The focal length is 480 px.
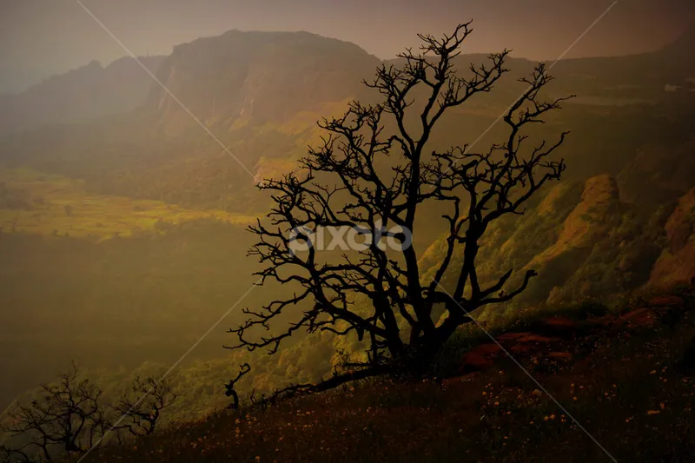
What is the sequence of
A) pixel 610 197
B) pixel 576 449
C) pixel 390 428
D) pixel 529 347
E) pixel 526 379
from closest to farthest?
1. pixel 576 449
2. pixel 390 428
3. pixel 526 379
4. pixel 529 347
5. pixel 610 197

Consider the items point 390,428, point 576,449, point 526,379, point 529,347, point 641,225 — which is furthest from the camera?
point 641,225

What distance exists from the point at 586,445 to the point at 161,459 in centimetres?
750

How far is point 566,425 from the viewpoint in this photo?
7.78 meters

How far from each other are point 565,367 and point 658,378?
107 inches

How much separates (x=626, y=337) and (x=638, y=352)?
3.61 feet

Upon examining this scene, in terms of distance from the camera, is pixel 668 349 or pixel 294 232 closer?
pixel 668 349

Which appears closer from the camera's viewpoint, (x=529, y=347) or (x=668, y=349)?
(x=668, y=349)

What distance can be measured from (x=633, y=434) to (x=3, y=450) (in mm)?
19814

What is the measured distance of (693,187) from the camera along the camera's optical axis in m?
55.8

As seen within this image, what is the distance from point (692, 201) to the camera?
52062 mm

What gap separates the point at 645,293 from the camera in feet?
54.0

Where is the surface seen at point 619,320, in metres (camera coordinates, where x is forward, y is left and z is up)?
(13.30, -7.47, -2.43)

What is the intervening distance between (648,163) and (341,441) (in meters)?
78.7

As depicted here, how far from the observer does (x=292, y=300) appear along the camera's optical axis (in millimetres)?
12828

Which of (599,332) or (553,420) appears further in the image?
(599,332)

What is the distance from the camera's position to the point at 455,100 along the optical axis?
12.6 meters

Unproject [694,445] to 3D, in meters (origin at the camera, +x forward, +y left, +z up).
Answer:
(6.36, -4.56, -2.81)

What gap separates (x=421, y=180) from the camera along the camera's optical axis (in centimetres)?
1329

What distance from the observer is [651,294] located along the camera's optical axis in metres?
15.7

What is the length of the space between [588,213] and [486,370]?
6961cm

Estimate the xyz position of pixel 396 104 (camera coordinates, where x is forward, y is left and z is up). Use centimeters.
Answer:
(1266, -128, 331)

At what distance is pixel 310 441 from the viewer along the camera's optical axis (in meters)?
8.69
